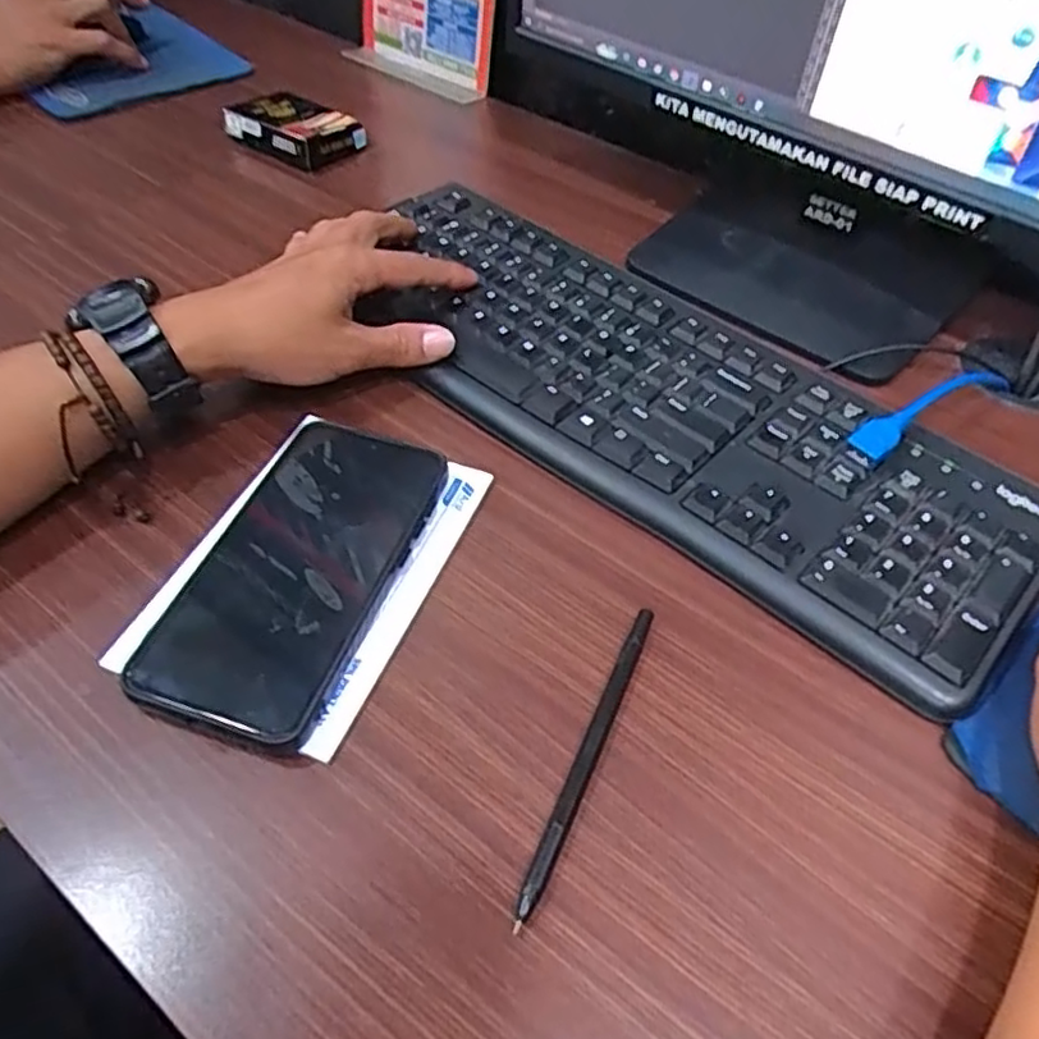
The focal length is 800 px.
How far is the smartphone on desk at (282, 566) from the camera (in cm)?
35.4
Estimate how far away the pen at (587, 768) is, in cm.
31.2
